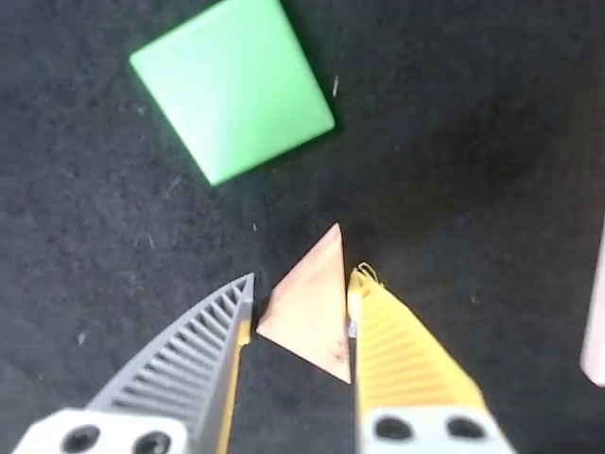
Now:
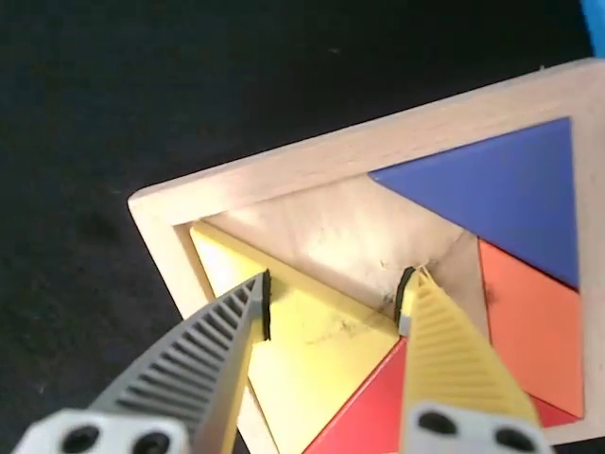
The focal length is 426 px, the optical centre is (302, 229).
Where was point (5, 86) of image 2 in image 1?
out of view
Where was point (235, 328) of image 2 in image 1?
on the gripper
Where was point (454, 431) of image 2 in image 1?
on the gripper
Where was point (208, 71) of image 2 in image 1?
out of view
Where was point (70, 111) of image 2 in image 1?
out of view
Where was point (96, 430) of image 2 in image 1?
on the gripper
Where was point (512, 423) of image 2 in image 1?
on the gripper
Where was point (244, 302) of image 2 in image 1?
on the gripper
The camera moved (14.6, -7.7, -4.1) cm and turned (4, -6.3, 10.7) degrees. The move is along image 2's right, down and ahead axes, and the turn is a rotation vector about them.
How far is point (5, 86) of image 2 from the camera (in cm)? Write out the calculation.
Match in image 1: out of view, so can't triangulate
Depth by eye ≈ 12.8 cm
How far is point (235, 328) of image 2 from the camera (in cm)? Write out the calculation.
Match in image 1: it moves with the camera, so can't triangulate
Depth by eye ≈ 10.7 cm
